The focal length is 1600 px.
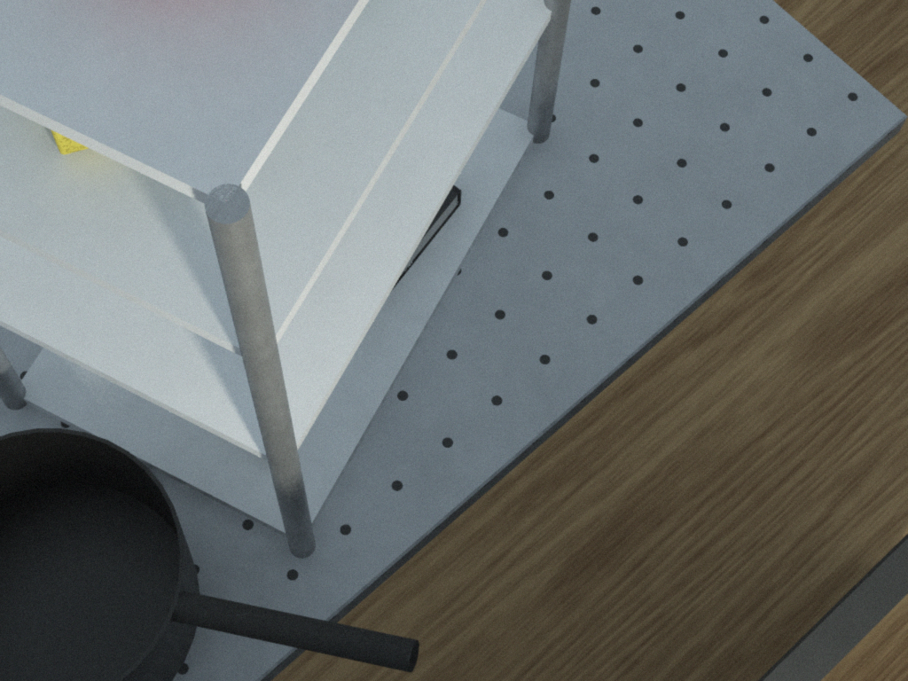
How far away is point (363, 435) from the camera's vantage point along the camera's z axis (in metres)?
1.25

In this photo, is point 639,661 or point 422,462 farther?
point 639,661

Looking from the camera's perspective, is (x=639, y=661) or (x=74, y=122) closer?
(x=74, y=122)

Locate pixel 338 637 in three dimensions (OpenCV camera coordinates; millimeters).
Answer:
(-76, 195, 1055)

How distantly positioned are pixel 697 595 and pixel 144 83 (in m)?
1.46

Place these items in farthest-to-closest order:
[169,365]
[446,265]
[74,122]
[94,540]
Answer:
[446,265], [94,540], [169,365], [74,122]

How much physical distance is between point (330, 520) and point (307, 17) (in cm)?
55.9

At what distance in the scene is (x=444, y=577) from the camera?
6.718ft

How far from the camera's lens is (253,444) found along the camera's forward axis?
41.19 inches

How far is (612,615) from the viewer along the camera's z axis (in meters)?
2.03

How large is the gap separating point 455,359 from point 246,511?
8.13 inches

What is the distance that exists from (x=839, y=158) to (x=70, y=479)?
0.69 meters

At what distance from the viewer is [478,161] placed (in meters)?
1.34

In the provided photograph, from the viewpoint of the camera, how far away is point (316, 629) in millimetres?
1059

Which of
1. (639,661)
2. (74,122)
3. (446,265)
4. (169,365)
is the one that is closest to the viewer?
(74,122)

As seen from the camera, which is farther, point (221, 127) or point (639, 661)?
point (639, 661)

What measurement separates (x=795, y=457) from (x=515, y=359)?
94.3cm

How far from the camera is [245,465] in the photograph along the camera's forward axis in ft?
4.03

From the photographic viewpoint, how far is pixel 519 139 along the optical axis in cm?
134.9

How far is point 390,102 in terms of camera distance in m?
0.94

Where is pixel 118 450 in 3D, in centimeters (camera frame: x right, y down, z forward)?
(-23.5, 7.7, 112.3)

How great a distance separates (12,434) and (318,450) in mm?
234

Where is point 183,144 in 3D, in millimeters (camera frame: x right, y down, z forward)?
(-121, -88, 720)
